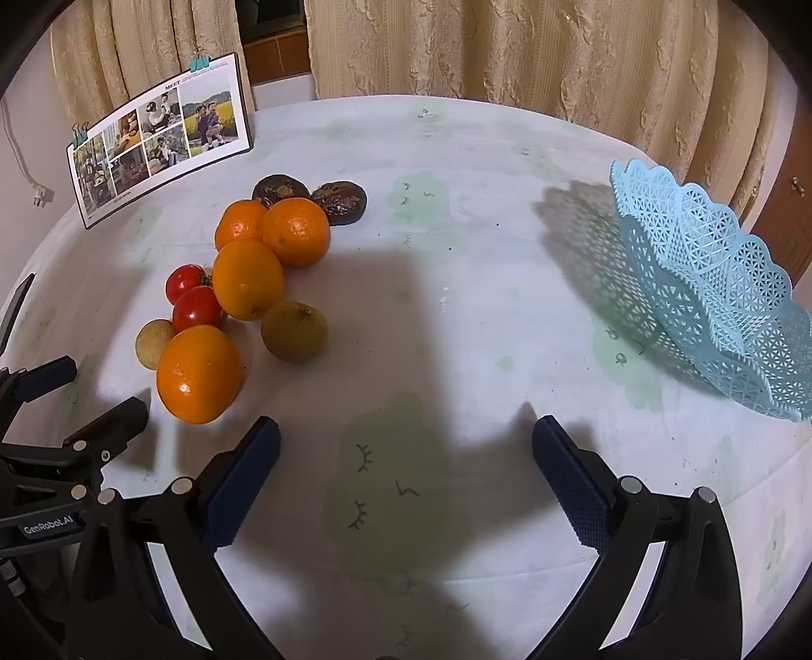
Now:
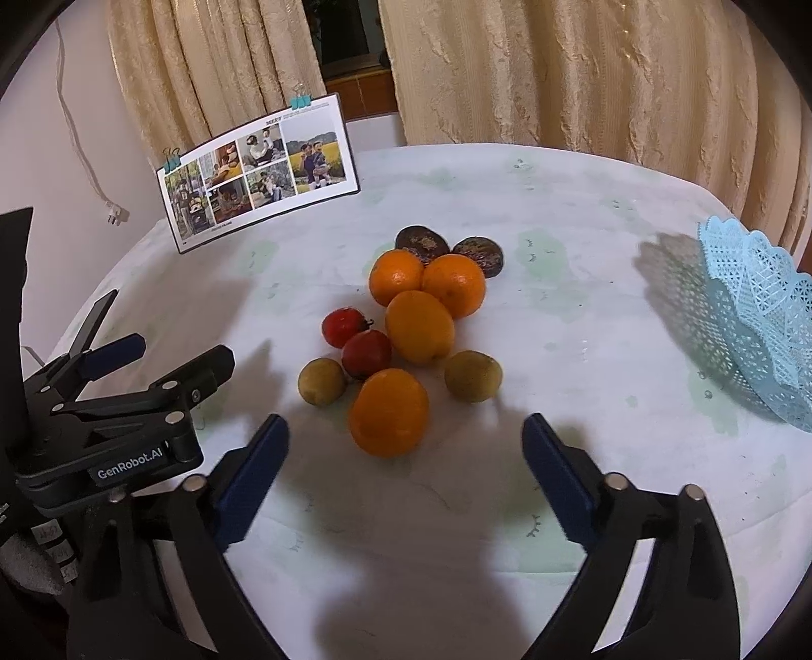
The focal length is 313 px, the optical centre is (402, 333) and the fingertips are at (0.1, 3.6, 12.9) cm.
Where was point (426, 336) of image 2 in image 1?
[243, 287]
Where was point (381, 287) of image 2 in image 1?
[221, 240]
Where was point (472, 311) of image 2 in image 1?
[315, 259]
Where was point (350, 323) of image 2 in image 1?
[188, 280]
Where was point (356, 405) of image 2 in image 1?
[160, 366]
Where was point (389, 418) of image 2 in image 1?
[178, 378]
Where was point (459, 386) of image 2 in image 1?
[271, 341]
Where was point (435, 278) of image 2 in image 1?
[269, 225]
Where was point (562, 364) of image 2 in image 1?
[414, 315]
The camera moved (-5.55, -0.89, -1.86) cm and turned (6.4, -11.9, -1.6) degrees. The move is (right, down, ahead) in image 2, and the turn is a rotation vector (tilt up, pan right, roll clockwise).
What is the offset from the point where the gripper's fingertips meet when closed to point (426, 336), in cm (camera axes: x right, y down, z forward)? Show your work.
Match in image 1: (243, 287)
Lens distortion: too large to triangulate
Depth by eye ≈ 15.9 cm
Right of the camera = (x - centre x) × depth / focal length = (426 - 402) × 15.9 / 313 = 1.2 cm
Down from the camera = (y - centre y) × depth / focal length = (336 - 333) × 15.9 / 313 = 0.2 cm
From the fingertips = (right, down, depth) - fingertips = (1.2, 0.2, 15.9) - (0.1, 3.6, 12.9) = (1.1, -3.4, 3.0) cm
Between the fingers? no
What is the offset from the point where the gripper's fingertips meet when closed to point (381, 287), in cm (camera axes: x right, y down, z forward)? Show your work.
Match in image 1: (221, 240)
Lens distortion: too large to triangulate
Depth by eye ≈ 19.7 cm
Right of the camera = (x - centre x) × depth / focal length = (381 - 402) × 19.7 / 313 = -1.3 cm
Down from the camera = (y - centre y) × depth / focal length = (287 - 333) × 19.7 / 313 = -2.9 cm
From the fingertips = (right, down, depth) - fingertips = (-1.3, -2.9, 19.7) - (0.1, 3.6, 12.9) = (-1.4, -6.5, 6.8) cm
Between the fingers? no
